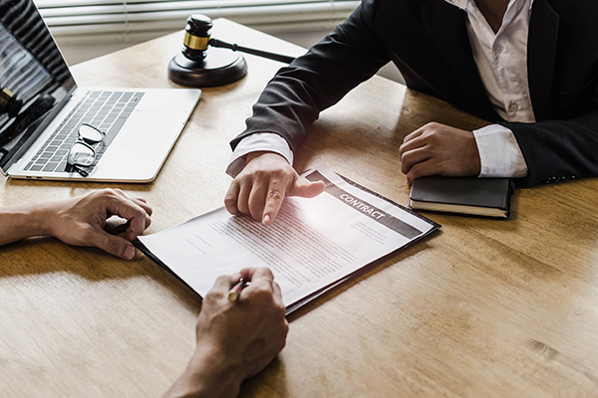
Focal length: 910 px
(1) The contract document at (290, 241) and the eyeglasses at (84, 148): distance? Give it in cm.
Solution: 36.3 centimetres
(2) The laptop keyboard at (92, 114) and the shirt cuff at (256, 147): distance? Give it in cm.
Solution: 31.9 centimetres
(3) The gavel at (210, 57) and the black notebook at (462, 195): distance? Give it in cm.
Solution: 59.7 centimetres
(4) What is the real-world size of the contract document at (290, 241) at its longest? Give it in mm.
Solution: 353 millimetres
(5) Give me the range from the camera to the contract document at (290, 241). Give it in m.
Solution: 1.107 metres
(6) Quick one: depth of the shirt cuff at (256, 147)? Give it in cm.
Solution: 123.3 centimetres
